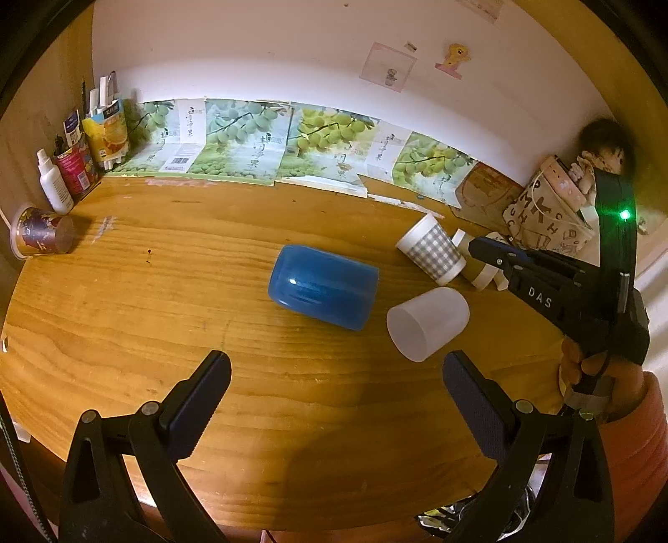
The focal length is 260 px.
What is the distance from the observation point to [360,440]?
0.727 ft

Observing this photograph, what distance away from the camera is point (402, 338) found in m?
0.271

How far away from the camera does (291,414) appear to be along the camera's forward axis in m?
0.221

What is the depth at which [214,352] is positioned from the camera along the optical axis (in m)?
0.101

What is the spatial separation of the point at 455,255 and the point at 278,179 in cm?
28.7

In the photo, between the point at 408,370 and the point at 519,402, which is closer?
the point at 519,402

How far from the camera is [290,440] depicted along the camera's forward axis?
0.207 meters

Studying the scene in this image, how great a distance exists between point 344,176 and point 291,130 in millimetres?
127

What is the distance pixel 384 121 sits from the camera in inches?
14.69

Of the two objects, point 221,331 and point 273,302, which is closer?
point 221,331

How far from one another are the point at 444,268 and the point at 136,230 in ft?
1.392

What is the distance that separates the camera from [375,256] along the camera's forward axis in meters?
0.347

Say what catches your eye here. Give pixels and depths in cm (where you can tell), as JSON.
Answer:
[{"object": "blue cup", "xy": [323, 286], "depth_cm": 24.5}, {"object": "frosted white cup", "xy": [426, 323], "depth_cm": 24.2}, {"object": "grey checked paper cup", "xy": [432, 247], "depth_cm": 31.2}, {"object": "wooden counter", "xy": [166, 301], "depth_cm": 24.2}, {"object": "purple cup", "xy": [40, 233]}, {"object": "white spray bottle", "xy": [54, 183]}]

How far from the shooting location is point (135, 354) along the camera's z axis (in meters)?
0.203

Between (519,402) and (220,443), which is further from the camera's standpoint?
(220,443)

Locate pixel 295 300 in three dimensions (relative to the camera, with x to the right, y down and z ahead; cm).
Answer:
(-3.8, 2.1, 24.9)

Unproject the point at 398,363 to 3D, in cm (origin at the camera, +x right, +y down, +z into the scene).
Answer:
(7.3, 9.5, 27.4)

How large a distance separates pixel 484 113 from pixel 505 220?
0.917 ft
